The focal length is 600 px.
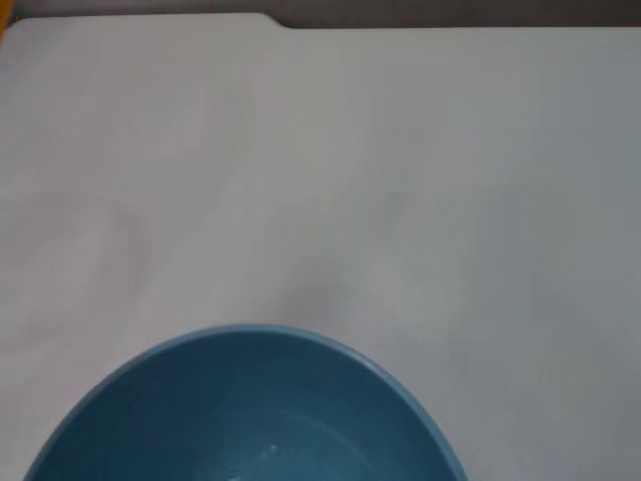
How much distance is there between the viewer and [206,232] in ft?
1.14

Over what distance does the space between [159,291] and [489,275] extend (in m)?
0.17

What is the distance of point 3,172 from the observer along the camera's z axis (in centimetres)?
42.7

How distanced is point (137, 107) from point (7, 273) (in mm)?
142

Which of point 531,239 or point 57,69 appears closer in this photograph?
point 531,239

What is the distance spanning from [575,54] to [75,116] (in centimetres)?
33.6

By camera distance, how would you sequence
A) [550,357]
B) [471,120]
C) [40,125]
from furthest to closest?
[40,125] > [471,120] > [550,357]

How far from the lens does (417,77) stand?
1.218 feet

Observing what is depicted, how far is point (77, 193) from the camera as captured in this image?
393mm

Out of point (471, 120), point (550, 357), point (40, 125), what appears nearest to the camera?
point (550, 357)

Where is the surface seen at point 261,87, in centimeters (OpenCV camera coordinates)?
(-4.4, -10.3, 40.6)

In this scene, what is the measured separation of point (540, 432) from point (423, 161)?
155mm

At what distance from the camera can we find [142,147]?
0.40 metres

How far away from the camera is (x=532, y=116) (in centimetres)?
32.6

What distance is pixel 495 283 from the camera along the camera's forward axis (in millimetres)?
280

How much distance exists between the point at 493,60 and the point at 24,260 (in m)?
0.30

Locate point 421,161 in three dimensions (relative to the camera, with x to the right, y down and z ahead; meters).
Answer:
(0.052, -0.044, 0.334)

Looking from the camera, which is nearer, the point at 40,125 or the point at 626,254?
the point at 626,254

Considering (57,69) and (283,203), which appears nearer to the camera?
(283,203)

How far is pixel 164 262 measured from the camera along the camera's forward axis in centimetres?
34.2

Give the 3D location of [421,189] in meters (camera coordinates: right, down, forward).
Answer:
(0.050, -0.028, 0.324)

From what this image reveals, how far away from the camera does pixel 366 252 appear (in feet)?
1.02

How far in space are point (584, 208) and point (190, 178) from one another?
22.4 centimetres
